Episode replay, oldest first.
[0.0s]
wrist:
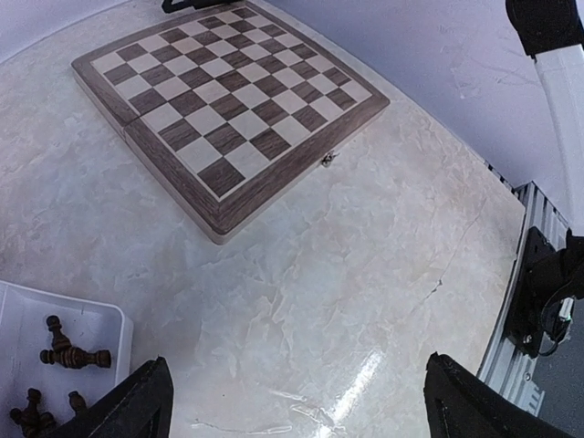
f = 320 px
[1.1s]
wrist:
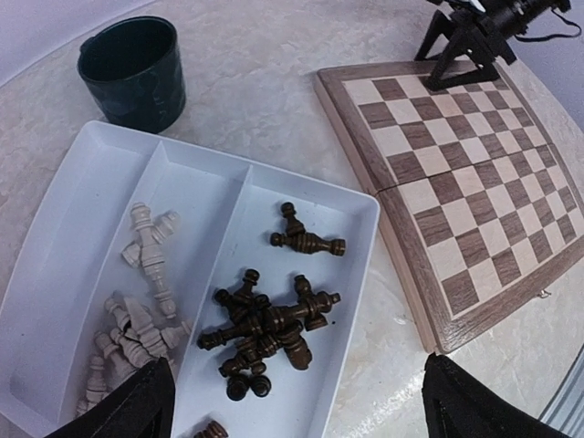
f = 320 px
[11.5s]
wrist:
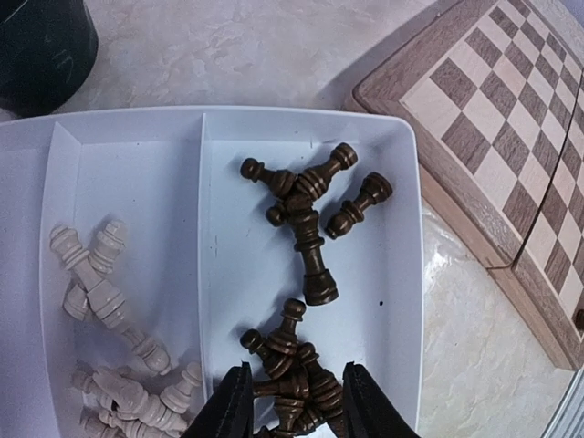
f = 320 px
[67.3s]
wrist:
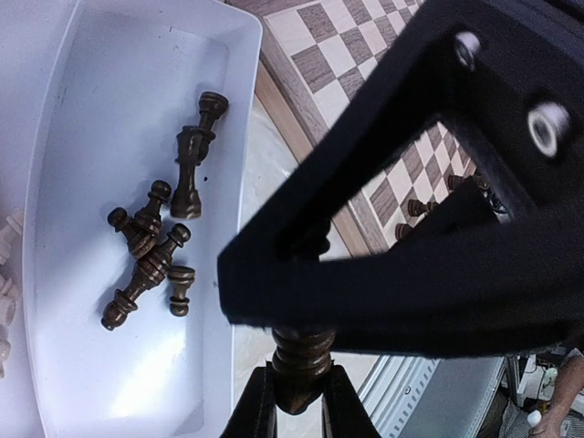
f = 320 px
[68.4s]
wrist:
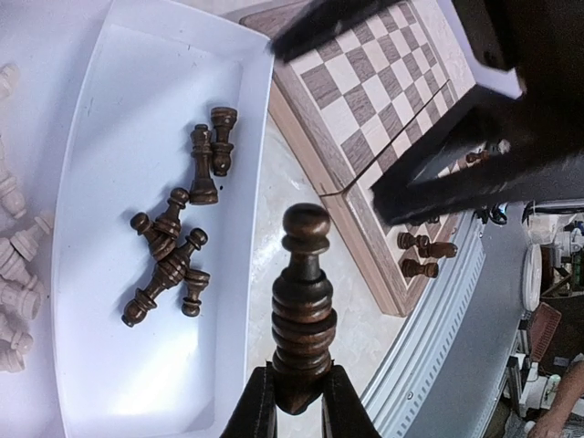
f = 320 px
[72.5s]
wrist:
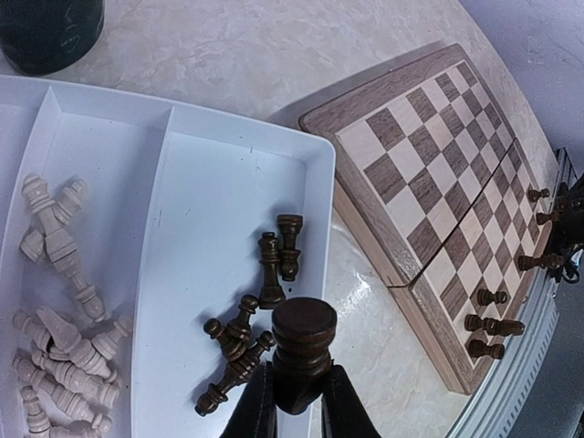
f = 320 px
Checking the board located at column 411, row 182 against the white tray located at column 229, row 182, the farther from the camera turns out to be the board.
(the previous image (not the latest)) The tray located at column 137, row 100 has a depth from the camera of 0.167 m.
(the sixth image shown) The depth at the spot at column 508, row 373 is 0.305 m.
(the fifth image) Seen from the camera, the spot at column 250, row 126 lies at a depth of 0.189 m.
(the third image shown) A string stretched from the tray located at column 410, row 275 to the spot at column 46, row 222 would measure 0.182 m.
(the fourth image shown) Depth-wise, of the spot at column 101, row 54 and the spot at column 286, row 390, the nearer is the spot at column 286, row 390.
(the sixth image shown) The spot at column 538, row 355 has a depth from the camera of 0.339 m.
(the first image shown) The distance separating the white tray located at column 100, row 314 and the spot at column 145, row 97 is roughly 0.221 m.
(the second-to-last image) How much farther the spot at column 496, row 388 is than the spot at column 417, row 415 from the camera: 0.235 m.
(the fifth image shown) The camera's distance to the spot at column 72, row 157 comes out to 0.145 m.
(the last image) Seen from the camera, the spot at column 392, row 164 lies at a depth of 0.238 m.
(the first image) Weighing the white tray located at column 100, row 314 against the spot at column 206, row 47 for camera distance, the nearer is the white tray located at column 100, row 314.
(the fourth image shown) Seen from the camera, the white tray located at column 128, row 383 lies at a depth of 0.152 m.
